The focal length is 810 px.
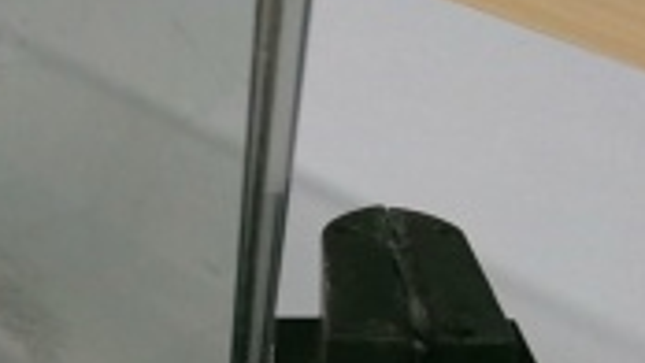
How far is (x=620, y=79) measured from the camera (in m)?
0.24

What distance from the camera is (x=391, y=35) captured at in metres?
0.26

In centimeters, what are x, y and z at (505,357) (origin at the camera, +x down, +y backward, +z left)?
(1.7, -7.6, -1.8)

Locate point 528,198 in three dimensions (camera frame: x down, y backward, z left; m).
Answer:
(0.005, -0.213, -0.054)

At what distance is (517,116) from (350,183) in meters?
0.06

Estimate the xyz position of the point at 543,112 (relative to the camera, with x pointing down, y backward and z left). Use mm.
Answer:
(-20, -235, -64)

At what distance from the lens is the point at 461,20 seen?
26.5 centimetres

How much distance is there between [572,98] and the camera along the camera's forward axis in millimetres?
239

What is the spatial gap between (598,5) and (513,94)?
9.2 centimetres

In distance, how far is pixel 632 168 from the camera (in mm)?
220

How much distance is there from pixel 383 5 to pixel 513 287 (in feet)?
0.38

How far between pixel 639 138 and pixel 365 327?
6.83 inches

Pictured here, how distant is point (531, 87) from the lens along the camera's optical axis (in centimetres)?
24.3

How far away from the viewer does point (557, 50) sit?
0.25 meters

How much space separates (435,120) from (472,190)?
28 mm

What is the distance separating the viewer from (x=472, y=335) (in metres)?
0.08

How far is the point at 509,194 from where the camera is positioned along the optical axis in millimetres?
214
